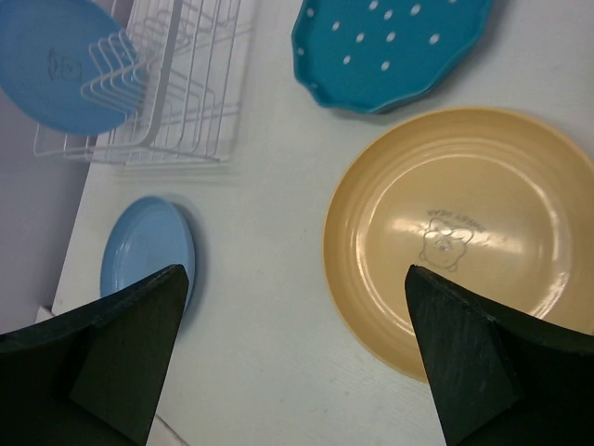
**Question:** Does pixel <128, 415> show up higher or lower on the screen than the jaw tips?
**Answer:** lower

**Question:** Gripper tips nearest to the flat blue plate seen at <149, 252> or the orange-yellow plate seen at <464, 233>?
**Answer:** orange-yellow plate

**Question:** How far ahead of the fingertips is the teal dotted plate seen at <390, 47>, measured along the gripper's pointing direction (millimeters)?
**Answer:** 250

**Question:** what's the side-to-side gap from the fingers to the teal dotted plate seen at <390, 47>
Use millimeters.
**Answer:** right: 85

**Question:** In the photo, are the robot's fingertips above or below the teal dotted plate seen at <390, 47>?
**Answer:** below

